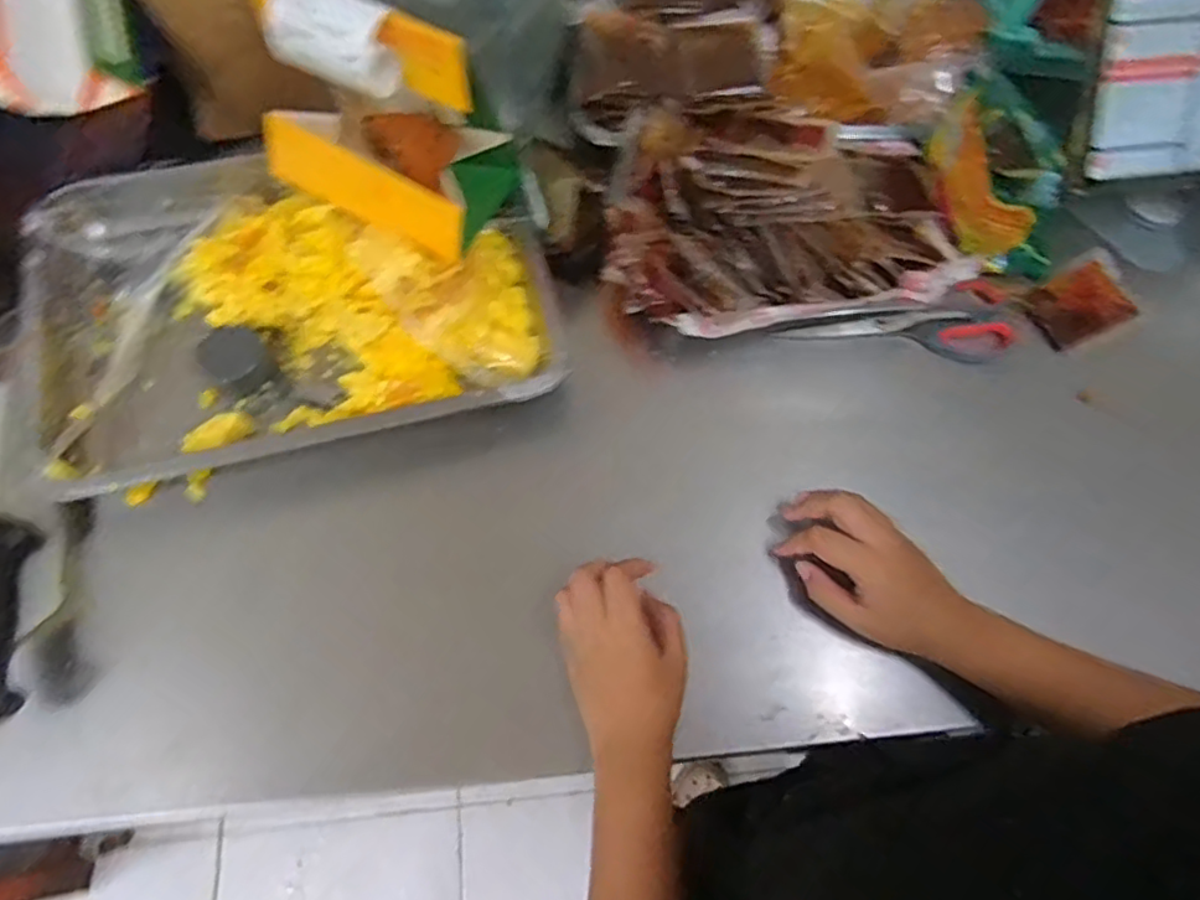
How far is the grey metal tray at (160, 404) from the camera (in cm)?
58.0
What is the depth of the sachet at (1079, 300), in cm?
62.1
